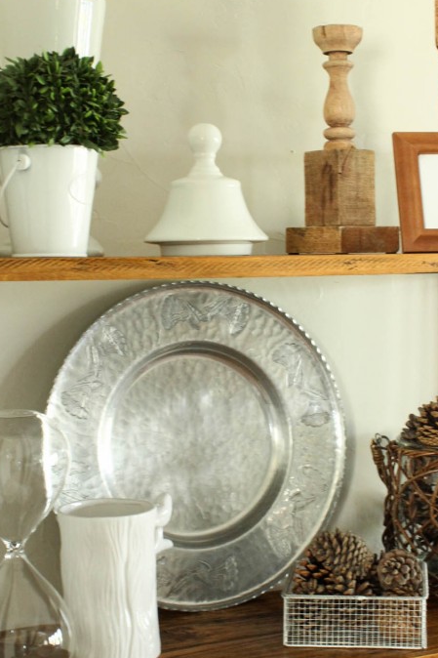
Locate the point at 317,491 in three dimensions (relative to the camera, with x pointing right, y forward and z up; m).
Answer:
(0.12, 1.24, -0.21)

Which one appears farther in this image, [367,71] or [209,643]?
[367,71]

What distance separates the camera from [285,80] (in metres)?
1.26

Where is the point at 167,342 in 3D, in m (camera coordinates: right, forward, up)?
(-0.06, 1.20, -0.02)

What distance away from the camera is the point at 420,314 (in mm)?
1362

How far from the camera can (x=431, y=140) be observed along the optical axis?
1149 mm

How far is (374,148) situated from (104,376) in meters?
0.47

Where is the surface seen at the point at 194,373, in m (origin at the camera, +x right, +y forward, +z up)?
(-0.03, 1.21, -0.05)

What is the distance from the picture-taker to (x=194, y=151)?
3.61 feet

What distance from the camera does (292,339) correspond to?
1.24m

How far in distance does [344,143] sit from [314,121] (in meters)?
0.12

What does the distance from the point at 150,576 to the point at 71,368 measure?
0.84 feet

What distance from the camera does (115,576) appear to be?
1.03 m

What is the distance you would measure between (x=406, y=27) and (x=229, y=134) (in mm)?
292

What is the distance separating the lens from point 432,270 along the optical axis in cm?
108

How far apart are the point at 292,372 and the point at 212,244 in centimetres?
26

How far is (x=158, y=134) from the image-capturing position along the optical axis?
1.21 meters

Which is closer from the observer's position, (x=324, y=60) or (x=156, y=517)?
(x=156, y=517)

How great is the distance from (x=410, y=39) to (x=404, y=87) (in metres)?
0.06

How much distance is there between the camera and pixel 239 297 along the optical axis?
1223 millimetres
